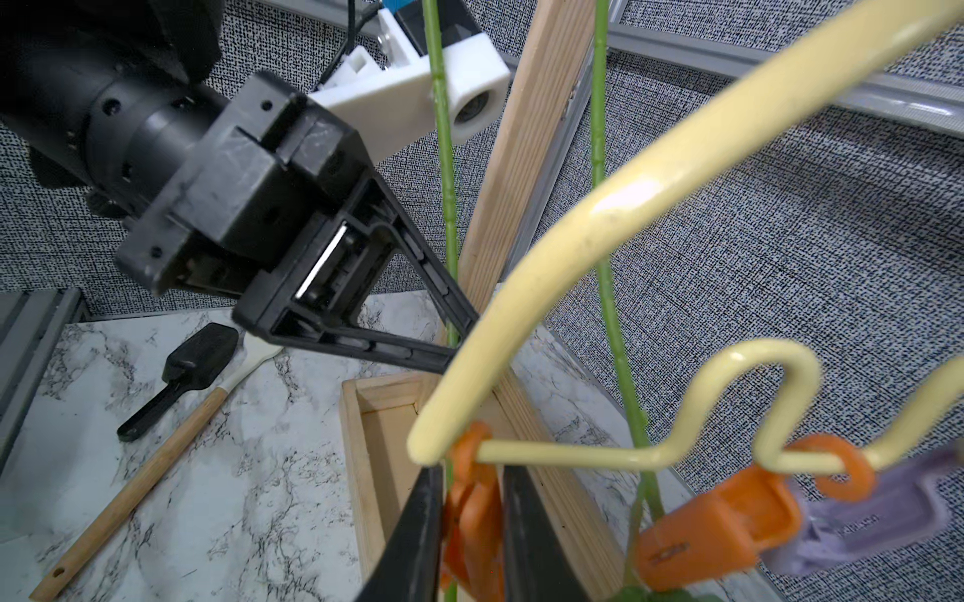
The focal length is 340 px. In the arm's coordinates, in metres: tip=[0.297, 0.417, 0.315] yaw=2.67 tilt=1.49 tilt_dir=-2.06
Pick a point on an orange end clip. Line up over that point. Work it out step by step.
Orange end clip: pixel (472, 521)
Spot straight below the gripper: (472, 484)
Gap right in the image: about -0.002 m
Gap up in the image: about -0.012 m
Image right, in the arm's axes = (cos(yaw), sin(yaw)) = (cos(2.67), sin(2.67)) = (-0.891, 0.454)
Image up, in the arm's axes = (-sin(yaw), cos(yaw)) = (-0.454, -0.891)
Move = gap right * image right + gap up * image up = -0.002 * (-0.891, 0.454) + (-0.012) * (-0.454, -0.891) = (0.007, 0.010) m
New position = tip + move = (0.297, 0.417) + (0.007, 0.010) = (0.304, 0.427) m
Length of the move = sqrt(0.007^2 + 0.010^2) = 0.012 m
Lined up before the move (within 0.02 m)? 0.012 < 0.02, so yes
